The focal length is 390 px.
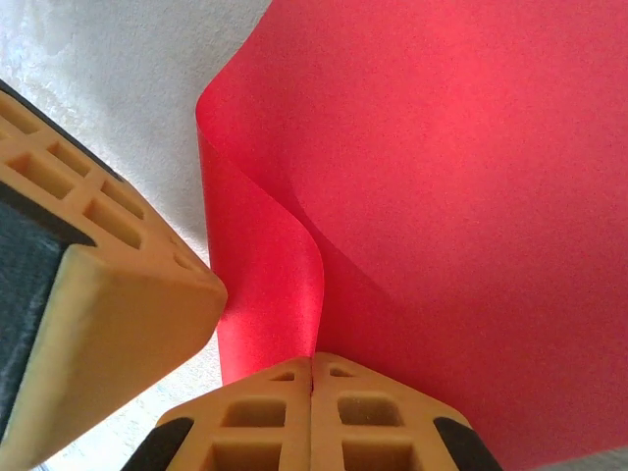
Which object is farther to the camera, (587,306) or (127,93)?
(127,93)

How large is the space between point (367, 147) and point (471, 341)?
0.041m

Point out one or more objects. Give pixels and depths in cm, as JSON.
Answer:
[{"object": "red paper", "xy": [471, 196], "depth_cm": 6.6}]

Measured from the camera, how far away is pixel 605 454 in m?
0.063

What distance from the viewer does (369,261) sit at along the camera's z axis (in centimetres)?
7.9

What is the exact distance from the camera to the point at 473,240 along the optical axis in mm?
67

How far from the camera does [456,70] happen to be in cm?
6.3

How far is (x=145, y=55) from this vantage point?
10.3 cm

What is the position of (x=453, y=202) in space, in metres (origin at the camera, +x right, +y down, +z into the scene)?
(0.025, -0.005, 0.068)

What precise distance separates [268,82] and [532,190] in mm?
56

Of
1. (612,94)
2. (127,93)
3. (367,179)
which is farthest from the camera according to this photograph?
(127,93)

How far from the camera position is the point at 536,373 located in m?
0.066

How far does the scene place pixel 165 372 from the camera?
7.2 centimetres

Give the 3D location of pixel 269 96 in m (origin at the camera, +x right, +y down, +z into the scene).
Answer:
(-0.009, -0.030, 0.084)

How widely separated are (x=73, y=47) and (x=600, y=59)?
0.138 meters

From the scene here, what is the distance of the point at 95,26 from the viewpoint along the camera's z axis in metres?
0.112

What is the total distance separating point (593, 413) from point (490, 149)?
0.046 metres

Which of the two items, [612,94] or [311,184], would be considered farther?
[311,184]
